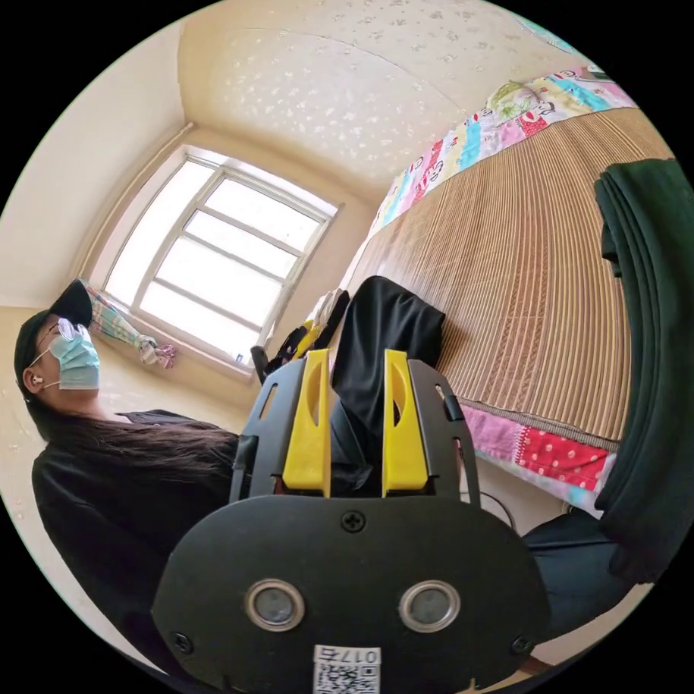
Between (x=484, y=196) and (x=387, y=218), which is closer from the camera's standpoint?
(x=484, y=196)

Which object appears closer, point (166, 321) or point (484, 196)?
point (484, 196)

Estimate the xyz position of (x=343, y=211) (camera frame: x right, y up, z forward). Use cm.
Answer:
(-4.3, 129.5, 182.0)

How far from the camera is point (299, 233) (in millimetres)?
1925

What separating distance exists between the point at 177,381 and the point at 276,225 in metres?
1.702

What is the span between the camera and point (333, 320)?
1.014m

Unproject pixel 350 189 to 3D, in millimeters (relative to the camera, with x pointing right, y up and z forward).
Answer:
(20, 1549, 1774)

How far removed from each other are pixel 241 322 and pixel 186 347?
53.8 centimetres

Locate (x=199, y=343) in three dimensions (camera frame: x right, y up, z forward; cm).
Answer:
(-133.4, 5.1, 165.5)

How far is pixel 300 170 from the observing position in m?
1.642

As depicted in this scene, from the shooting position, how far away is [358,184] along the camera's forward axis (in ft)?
5.568

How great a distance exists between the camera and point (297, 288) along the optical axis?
70.43 inches

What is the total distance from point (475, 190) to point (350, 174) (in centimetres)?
164.9

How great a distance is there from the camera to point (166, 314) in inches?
61.98

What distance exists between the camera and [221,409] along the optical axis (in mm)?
1523

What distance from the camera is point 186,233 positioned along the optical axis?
157.6 centimetres

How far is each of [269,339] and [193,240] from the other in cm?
128.4

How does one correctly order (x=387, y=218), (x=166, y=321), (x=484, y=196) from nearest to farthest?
(x=484, y=196) < (x=387, y=218) < (x=166, y=321)

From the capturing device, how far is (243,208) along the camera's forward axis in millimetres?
1750

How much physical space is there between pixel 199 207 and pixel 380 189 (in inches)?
70.70

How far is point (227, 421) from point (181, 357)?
0.694 metres

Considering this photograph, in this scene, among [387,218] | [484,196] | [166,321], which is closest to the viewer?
[484,196]

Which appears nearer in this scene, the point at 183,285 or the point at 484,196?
the point at 484,196
